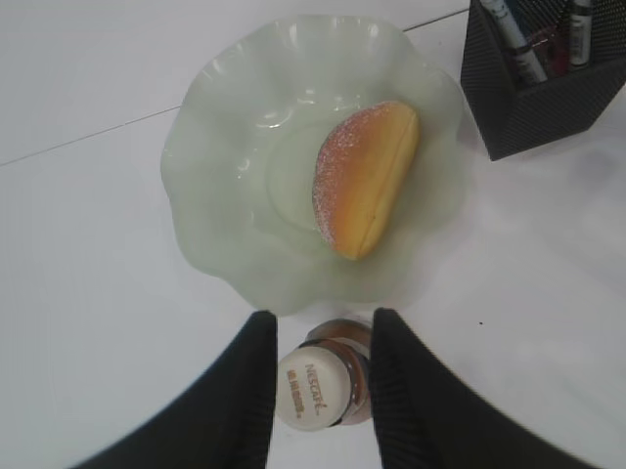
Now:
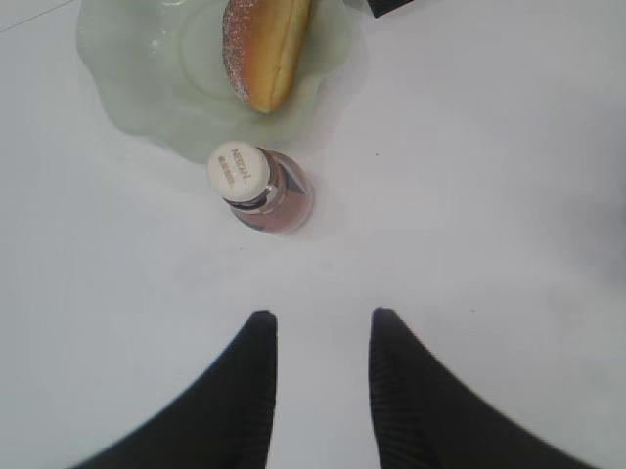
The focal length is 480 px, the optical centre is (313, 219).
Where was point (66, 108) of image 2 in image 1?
[145, 223]
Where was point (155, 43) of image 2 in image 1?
[244, 164]
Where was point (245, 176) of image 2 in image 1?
[318, 404]
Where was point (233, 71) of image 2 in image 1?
[321, 213]
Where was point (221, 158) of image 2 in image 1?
[291, 373]
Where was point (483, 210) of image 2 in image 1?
[622, 418]
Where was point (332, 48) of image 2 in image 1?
[439, 198]
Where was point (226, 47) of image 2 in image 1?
[317, 187]
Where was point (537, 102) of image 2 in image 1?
out of view
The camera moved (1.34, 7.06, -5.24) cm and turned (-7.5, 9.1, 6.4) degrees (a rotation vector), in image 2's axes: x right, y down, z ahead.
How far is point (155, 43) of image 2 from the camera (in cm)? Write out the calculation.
In image 1: (244, 164)
Lens distortion: small
With the camera's turn undone = (244, 164) rotated by (7.5, -9.1, -6.4) degrees = (151, 109)
Shift in y = 109 - 43 = 66 px
Pixels from centre = 109 - 219 = -110 px
Depth = (focal length * move down - pixels from centre * move ahead) / shift = (480 * 7.06 - (-110) * (-5.24)) / 66 = (3388.8 - 576.4) / 66 = 2812.4 / 66 = 42.6 cm
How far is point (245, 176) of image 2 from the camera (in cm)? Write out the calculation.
In image 1: (318, 404)
Lens distortion: small
With the camera's turn undone = (318, 404) rotated by (7.5, -9.1, -6.4) degrees = (259, 339)
Shift in y = 339 - 176 = 163 px
Pixels from centre = 339 - 219 = 120 px
Depth = (focal length * move down - pixels from centre * move ahead) / shift = (480 * 7.06 - 120 * (-5.24)) / 163 = (3388.8 - (-628.8)) / 163 = 4017.6 / 163 = 24.6 cm
